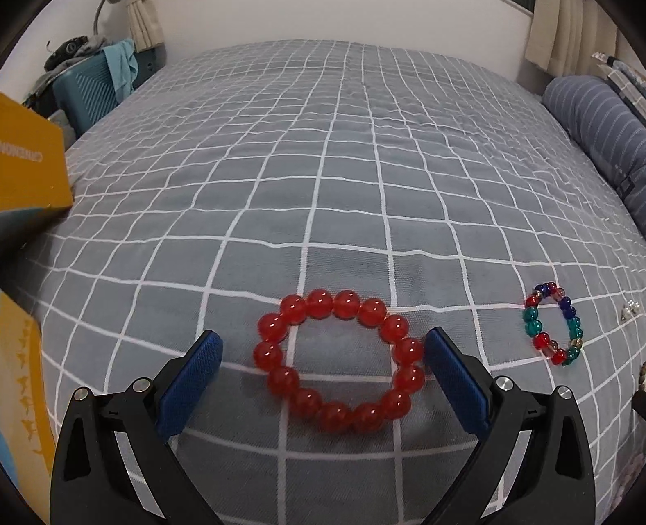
> Give the 3D distance separating pixel column 232, row 223 and pixel column 251, row 308. Use cm. Reply in plain English.
Looks like 6.7 cm.
> pixel column 484, row 296 further from lens than pixel column 232, row 223
Answer yes or no.
No.
> Of the two, pixel column 272, row 230 and pixel column 251, row 308, which is closest to the camera? Reply in plain English.
Pixel column 251, row 308 is nearer the lens.
> is pixel column 377, row 360 closer than 20 cm to the camera
Answer yes or no.
Yes.
